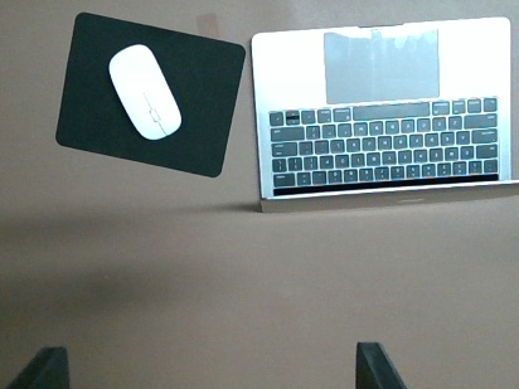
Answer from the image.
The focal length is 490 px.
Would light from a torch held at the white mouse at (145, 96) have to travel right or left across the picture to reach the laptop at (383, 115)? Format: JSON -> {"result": "right"}
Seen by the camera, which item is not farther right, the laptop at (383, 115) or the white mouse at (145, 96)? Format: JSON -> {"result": "the white mouse"}
